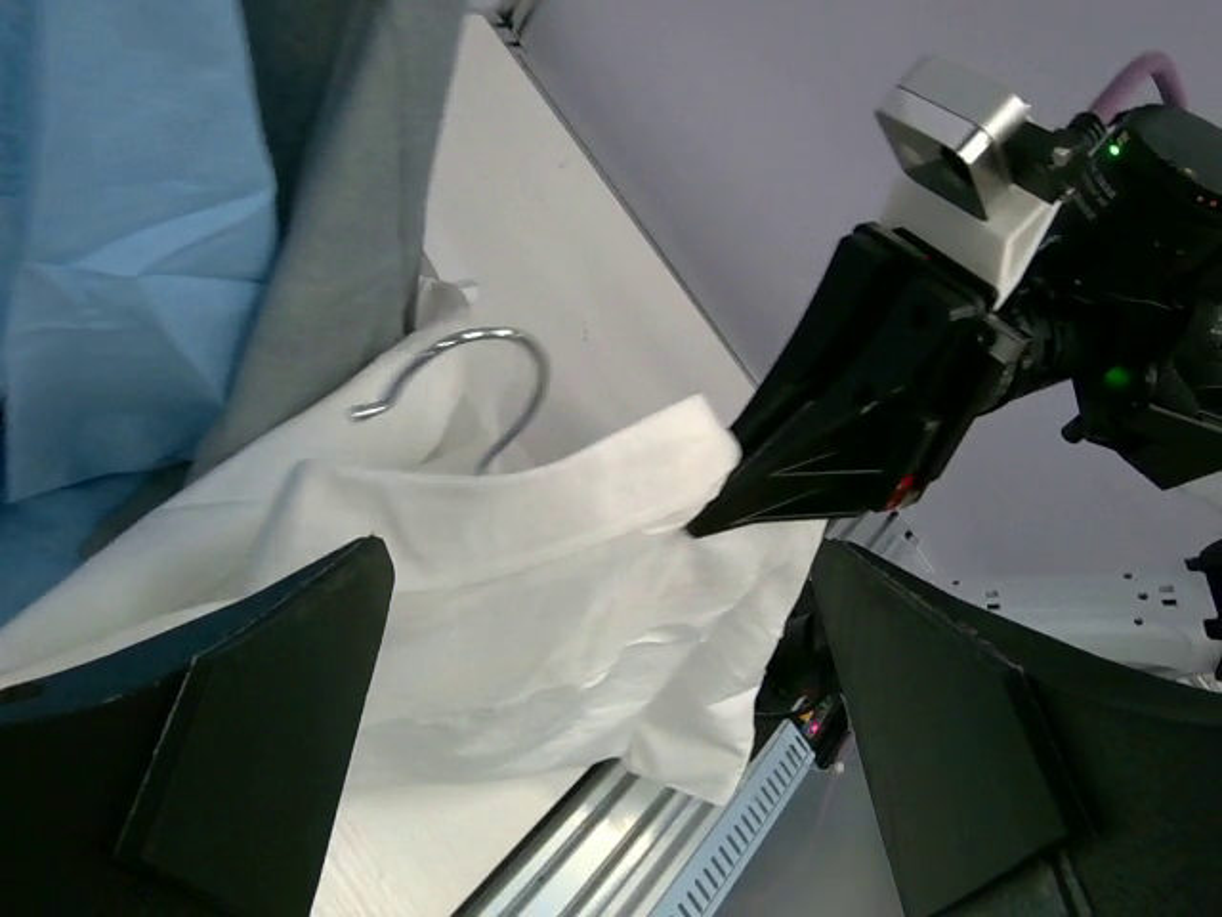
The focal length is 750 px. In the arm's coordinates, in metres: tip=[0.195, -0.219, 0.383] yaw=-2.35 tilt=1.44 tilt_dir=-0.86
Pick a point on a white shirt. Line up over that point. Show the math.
White shirt: at (497, 593)
Going straight down, the gripper lands at: (250, 786)
Error right in the image ≈ 0.026 m
Error up in the image ≈ 0.035 m
Image right, in the arm's axes = (cos(yaw), sin(yaw)) = (cos(-2.35), sin(-2.35)) = (-0.703, -0.711)
Image up, in the arm's axes = (-sin(yaw), cos(yaw)) = (0.711, -0.703)
Move = error right × image right + error up × image up = 0.026 × (-0.703, -0.711) + 0.035 × (0.711, -0.703) = (0.007, -0.043) m
New position = tip + move = (0.195, -0.219) + (0.007, -0.043) = (0.202, -0.262) m
Distance to move = √(0.007² + (-0.043)²) = 0.044 m
Lined up already (within 0.02 m)? 0.044 ≥ 0.02, so no
